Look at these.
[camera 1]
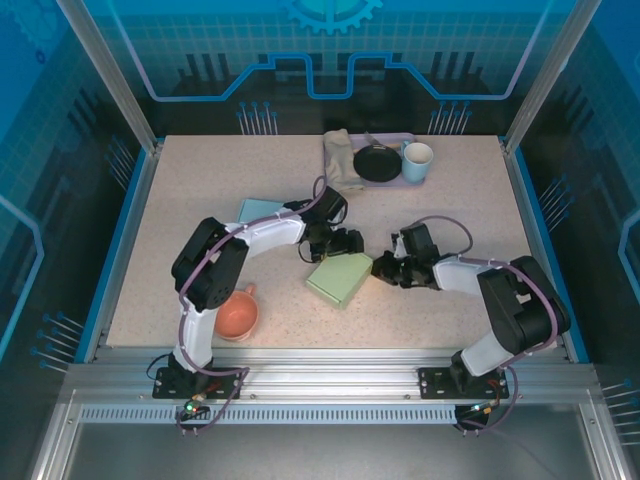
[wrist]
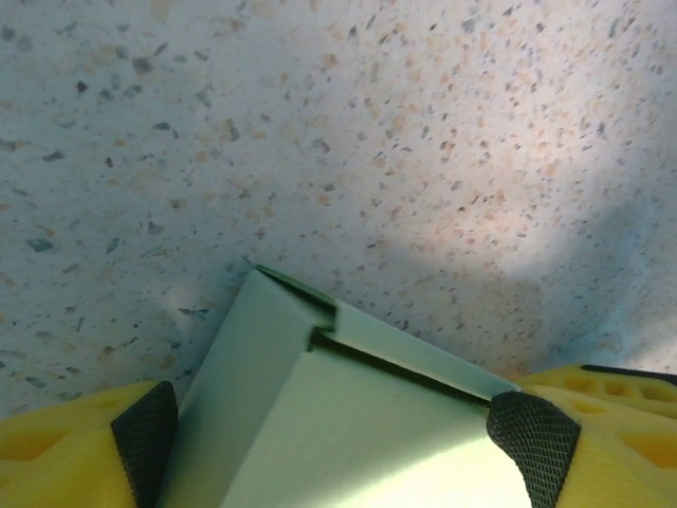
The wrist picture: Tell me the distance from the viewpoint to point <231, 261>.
Approximately 3.9 inches
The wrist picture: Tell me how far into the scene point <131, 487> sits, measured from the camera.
Approximately 3.0 inches
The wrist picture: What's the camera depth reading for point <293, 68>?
Approximately 3.7 inches
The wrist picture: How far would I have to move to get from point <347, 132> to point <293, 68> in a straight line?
Approximately 0.8 inches
